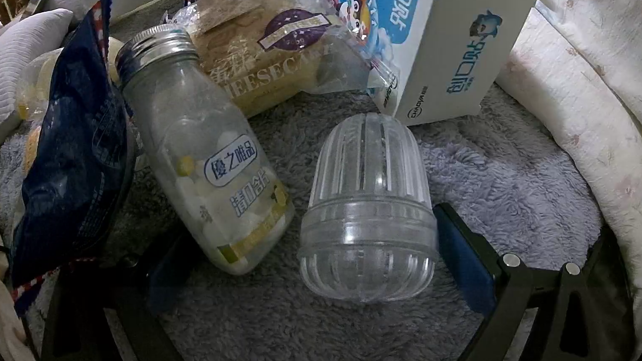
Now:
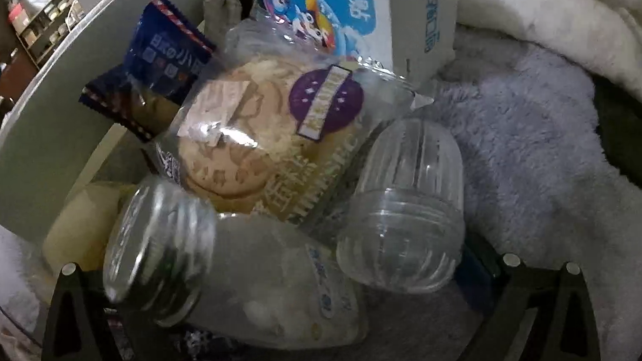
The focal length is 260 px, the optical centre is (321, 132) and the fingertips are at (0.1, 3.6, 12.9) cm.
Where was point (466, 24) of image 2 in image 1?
[517, 99]
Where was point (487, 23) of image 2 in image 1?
[535, 110]
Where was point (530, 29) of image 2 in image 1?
[573, 140]
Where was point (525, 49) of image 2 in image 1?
[556, 156]
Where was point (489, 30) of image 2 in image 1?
[534, 117]
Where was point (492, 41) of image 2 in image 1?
[529, 129]
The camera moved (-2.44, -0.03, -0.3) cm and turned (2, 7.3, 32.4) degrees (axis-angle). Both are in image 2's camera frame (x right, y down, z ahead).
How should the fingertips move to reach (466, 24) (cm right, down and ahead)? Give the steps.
Match in image 1: (517, 99)
Lens distortion: noticeable, but triangulation still works here
With the camera's turn undone = (517, 99) rotated by (-2, -7.3, -32.4) degrees = (429, 27)
Disparity in x = 429 − 466 = -37 px
Pixels from centre = 429 − 321 = 108 px
Depth = (focal length × move right − pixels from centre × move ahead) / disparity = (260 × (-2.44) − 108 × (-0.3)) / (-37) = (-634.4 − (-32.4)) / (-37) = -602 / (-37) = 16.3 cm
Right of the camera ≈ 11.0 cm
Down from the camera ≈ -8.3 cm
From the fingertips = (right, down, depth) − fingertips = (11.0, -8.3, 16.3) − (0.1, 3.6, 12.9) = (10.9, -11.9, 3.4) cm
Between the fingers? no
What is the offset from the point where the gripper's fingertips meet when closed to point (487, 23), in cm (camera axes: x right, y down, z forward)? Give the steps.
Match in image 1: (535, 110)
Lens distortion: noticeable, but triangulation still works here
With the camera's turn undone = (535, 110) rotated by (-2, -7.3, -32.4) degrees = (447, 28)
Disparity in x = 447 − 487 = -40 px
Pixels from centre = 447 − 321 = 126 px
Depth = (focal length × move right − pixels from centre × move ahead) / disparity = (260 × (-2.44) − 126 × (-0.3)) / (-40) = (-634.4 − (-37.8)) / (-40) = -596.6 / (-40) = 14.9 cm
Right of the camera ≈ 12.1 cm
Down from the camera ≈ -7.9 cm
From the fingertips = (right, down, depth) − fingertips = (12.1, -7.9, 14.9) − (0.1, 3.6, 12.9) = (12.0, -11.5, 2.0) cm
Between the fingers? no
